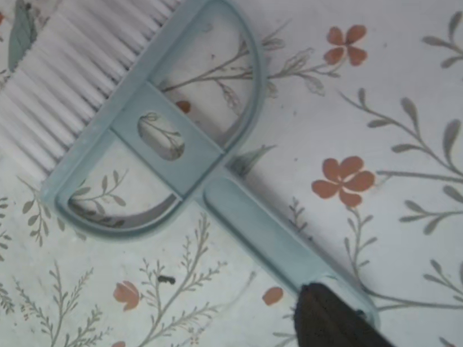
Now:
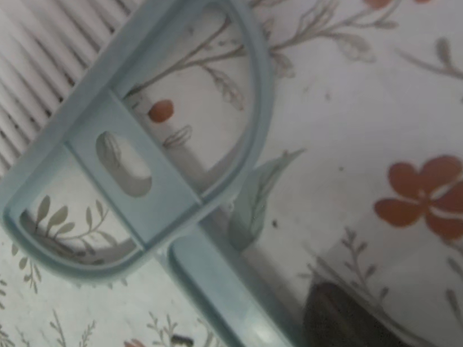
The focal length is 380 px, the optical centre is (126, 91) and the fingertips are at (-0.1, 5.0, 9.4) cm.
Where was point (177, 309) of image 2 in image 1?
[167, 255]
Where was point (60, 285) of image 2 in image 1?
[65, 239]
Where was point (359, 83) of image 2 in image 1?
[314, 107]
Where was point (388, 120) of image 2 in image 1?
[327, 132]
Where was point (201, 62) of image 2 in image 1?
[216, 78]
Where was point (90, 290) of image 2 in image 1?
[94, 243]
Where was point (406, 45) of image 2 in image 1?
[343, 89]
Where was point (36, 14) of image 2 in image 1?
[90, 20]
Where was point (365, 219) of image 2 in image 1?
[305, 192]
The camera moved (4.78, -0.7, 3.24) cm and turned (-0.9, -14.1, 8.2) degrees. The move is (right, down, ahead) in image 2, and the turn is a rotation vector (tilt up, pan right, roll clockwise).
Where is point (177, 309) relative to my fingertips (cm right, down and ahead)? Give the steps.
In image 1: (167, 255)
Lens distortion: small
Without the rotation = (167, 255) rotated by (0.9, 14.1, -8.2) degrees = (290, 244)
Parallax in x = 290 - 177 = 113 px
Pixels from centre = 290 - 126 = 164 px
Depth = (focal length * move right - pixels from centre * move ahead) / parallax = (380 * 4.78 - 164 * 3.24) / 113 = (1816.4 - 531.36) / 113 = 1285.04 / 113 = 11.4 cm
Right of the camera: about 1.5 cm
Down from the camera: about 6.2 cm
From the fingertips = (right, down, depth) - fingertips = (1.5, 6.2, 11.4) - (-0.1, 5.0, 9.4) = (1.6, 1.2, 2.0) cm
If I closed now, would that point be between the fingertips? no
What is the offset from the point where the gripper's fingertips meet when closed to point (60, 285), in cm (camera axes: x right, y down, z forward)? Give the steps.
In image 1: (65, 239)
Lens distortion: small
Without the rotation = (65, 239) rotated by (0.9, 14.1, -8.2) degrees = (180, 232)
Parallax in x = 180 - 60 = 120 px
Pixels from centre = 180 - 126 = 54 px
Depth = (focal length * move right - pixels from centre * move ahead) / parallax = (380 * 4.78 - 54 * 3.24) / 120 = (1816.4 - 174.96) / 120 = 1641.44 / 120 = 13.7 cm
Right of the camera: about -2.4 cm
Down from the camera: about 6.6 cm
From the fingertips = (right, down, depth) - fingertips = (-2.4, 6.6, 13.7) - (-0.1, 5.0, 9.4) = (-2.3, 1.6, 4.3) cm
If I closed now, would that point be between the fingertips? no
